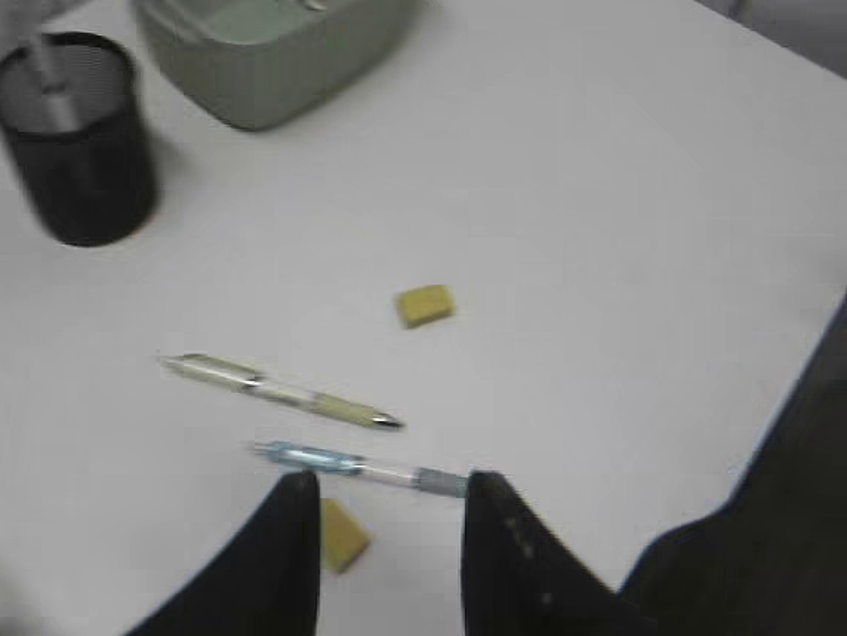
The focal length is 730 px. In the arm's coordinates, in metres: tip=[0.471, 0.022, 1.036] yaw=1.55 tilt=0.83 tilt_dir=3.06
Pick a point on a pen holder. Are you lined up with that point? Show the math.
Pen holder: at (88, 177)
Spot straight below the gripper: (335, 634)
Offset right in the image ≈ -0.151 m
Offset up in the image ≈ 0.235 m
Image right, in the arm's axes = (cos(yaw), sin(yaw)) = (cos(1.55), sin(1.55)) = (0.021, 1.000)
Image up, in the arm's axes = (-sin(yaw), cos(yaw)) = (-1.000, 0.021)
Move = offset right × image right + offset up × image up = -0.151 × (0.021, 1.000) + 0.235 × (-1.000, 0.021) = (-0.238, -0.146) m
Goal = tip + move = (0.471, 0.022) + (-0.238, -0.146) = (0.233, -0.124) m
Distance to move = √((-0.238)² + (-0.146)²) = 0.279 m
Lined up (within 0.02 m)? 0.279 ≥ 0.02, so no
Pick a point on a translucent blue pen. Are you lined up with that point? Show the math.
Translucent blue pen: at (286, 452)
Spot straight below the gripper: (335, 634)
Offset right in the image ≈ -0.031 m
Offset up in the image ≈ 0.091 m
Image right, in the arm's axes = (cos(yaw), sin(yaw)) = (cos(1.55), sin(1.55)) = (0.021, 1.000)
Image up, in the arm's axes = (-sin(yaw), cos(yaw)) = (-1.000, 0.021)
Move = offset right × image right + offset up × image up = -0.031 × (0.021, 1.000) + 0.091 × (-1.000, 0.021) = (-0.092, -0.029) m
Goal = tip + move = (0.471, 0.022) + (-0.092, -0.029) = (0.379, -0.007) m
Distance to move = √((-0.092)² + (-0.029)²) = 0.096 m
Lined up (within 0.02 m)? 0.096 ≥ 0.02, so no
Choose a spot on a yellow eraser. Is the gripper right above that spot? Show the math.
Yellow eraser: at (424, 304)
Spot straight below the gripper: (335, 634)
Offset right in the image ≈ 0.046 m
Offset up in the image ≈ 0.184 m
Image right, in the arm's axes = (cos(yaw), sin(yaw)) = (cos(1.55), sin(1.55)) = (0.021, 1.000)
Image up, in the arm's axes = (-sin(yaw), cos(yaw)) = (-1.000, 0.021)
Move = offset right × image right + offset up × image up = 0.046 × (0.021, 1.000) + 0.184 × (-1.000, 0.021) = (-0.183, 0.050) m
Goal = tip + move = (0.471, 0.022) + (-0.183, 0.050) = (0.288, 0.072) m
Distance to move = √((-0.183)² + 0.050²) = 0.190 m
Lined up (within 0.02 m)? 0.190 ≥ 0.02, so no
